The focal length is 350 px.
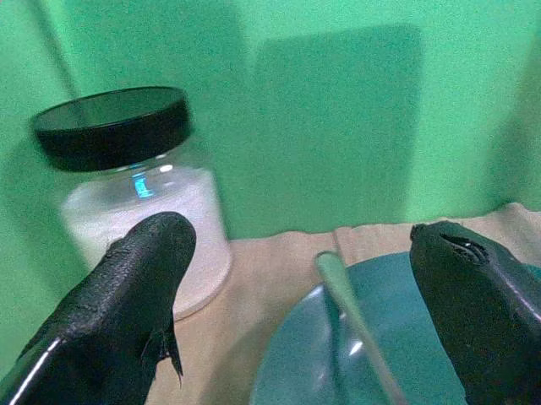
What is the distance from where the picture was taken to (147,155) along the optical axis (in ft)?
0.63

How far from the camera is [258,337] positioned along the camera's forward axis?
0.768 feet

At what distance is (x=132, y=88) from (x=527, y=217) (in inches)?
13.65

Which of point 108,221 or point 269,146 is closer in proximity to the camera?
point 108,221

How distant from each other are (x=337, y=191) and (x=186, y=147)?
0.14 meters

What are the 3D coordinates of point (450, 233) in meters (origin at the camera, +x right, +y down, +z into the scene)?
(0.044, 0.008, 0.085)

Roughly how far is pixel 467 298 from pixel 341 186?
23.4 cm

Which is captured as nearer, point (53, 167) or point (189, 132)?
point (53, 167)

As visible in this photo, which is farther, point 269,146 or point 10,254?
point 269,146

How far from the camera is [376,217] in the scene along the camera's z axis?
1.056 feet

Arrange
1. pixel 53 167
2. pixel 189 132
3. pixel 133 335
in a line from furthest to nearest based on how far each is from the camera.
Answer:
pixel 189 132, pixel 53 167, pixel 133 335

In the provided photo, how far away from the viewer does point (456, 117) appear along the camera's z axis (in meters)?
0.27

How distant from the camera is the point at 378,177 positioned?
0.985 feet

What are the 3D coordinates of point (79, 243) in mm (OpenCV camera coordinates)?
(-116, 25, 205)

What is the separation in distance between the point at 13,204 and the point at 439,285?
245 mm

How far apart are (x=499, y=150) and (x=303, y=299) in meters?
0.21

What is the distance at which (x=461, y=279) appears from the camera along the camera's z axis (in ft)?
0.25

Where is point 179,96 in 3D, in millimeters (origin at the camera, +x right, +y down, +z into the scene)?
(-58, -66, 212)

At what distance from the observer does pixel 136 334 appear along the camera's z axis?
6.7 centimetres

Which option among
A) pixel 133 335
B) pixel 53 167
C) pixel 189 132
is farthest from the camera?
pixel 189 132

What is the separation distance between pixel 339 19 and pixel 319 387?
0.23 metres

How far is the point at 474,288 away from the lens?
0.07 metres

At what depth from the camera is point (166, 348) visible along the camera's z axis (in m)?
0.08
